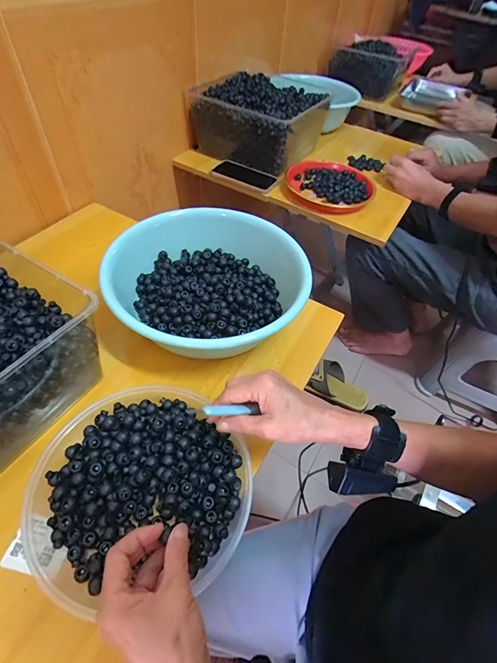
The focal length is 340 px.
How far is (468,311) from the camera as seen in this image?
841mm

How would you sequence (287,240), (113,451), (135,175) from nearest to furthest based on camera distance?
(113,451) < (287,240) < (135,175)

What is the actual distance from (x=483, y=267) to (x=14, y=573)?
96.3cm

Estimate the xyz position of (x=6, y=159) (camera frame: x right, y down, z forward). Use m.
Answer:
(-0.407, -0.290, 0.577)

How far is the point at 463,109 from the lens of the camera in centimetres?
107.6

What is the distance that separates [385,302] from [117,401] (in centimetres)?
102.6

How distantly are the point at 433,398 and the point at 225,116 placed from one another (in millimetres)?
988

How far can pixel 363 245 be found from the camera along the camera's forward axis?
849 mm

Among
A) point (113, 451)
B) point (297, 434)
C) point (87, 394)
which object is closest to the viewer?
point (297, 434)

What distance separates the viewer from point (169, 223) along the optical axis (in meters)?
0.573

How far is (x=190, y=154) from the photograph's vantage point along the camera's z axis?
90.5cm

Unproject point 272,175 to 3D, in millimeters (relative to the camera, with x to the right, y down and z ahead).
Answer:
(61, -390, 857)

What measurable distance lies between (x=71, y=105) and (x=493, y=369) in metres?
1.297

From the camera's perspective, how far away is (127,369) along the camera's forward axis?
495 millimetres

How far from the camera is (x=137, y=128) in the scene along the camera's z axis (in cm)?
76.5

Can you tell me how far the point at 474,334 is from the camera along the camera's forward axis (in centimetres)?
93.0

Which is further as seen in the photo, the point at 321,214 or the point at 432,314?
the point at 432,314

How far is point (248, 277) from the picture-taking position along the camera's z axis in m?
0.583

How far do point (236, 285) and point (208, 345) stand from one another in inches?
6.69

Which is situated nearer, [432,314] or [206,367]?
[206,367]

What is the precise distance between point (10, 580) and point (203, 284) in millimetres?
419

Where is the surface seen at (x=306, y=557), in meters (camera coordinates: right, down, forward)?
(0.073, 0.288, 0.435)

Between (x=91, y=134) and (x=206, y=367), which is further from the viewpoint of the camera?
(x=91, y=134)
